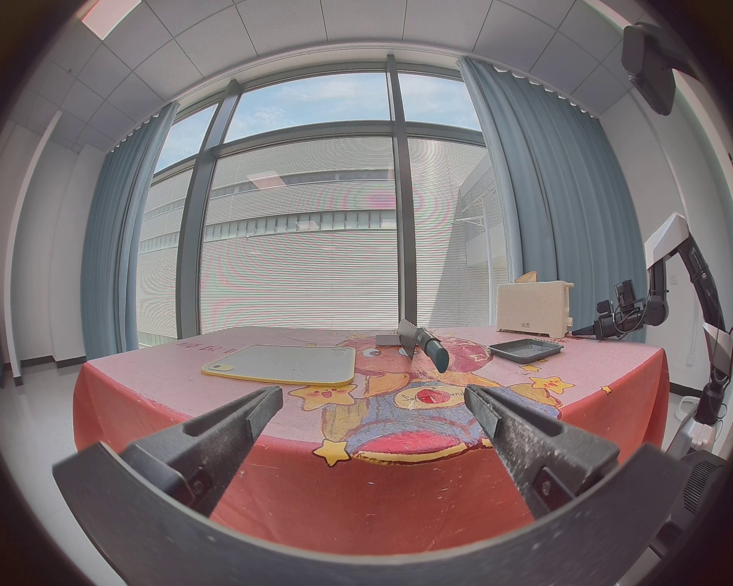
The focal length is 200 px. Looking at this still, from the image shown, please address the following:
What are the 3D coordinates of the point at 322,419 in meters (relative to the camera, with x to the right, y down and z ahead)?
(-0.042, 0.127, 0.173)

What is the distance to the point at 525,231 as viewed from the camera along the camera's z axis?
84.9 cm

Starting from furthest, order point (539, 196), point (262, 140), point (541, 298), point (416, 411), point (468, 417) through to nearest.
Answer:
point (262, 140) → point (539, 196) → point (541, 298) → point (416, 411) → point (468, 417)

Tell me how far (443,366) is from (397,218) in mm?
989

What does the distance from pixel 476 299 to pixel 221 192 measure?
6.172ft

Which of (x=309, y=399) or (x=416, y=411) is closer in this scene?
(x=416, y=411)

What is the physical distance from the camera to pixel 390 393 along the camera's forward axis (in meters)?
0.23

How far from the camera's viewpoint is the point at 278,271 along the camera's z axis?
1137 mm

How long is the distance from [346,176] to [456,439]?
1.31 metres

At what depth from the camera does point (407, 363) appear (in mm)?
350

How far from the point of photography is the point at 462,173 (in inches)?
43.84

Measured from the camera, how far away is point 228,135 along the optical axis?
3.968 ft

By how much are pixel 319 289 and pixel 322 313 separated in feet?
0.44

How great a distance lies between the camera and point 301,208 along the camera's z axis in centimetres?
113.8

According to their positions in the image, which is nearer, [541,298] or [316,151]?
[541,298]

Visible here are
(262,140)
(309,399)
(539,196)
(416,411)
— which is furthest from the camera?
(262,140)

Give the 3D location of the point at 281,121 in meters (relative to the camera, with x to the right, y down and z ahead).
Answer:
(-0.639, -1.308, 1.178)

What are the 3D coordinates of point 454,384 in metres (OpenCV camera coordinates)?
(0.122, 0.129, 0.245)

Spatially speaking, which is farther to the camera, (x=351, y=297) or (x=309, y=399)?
(x=351, y=297)

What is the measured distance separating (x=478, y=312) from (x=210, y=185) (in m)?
2.08

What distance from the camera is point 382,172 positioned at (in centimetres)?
111.7

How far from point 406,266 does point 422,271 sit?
0.16 metres

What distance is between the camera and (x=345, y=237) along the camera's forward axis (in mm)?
1119
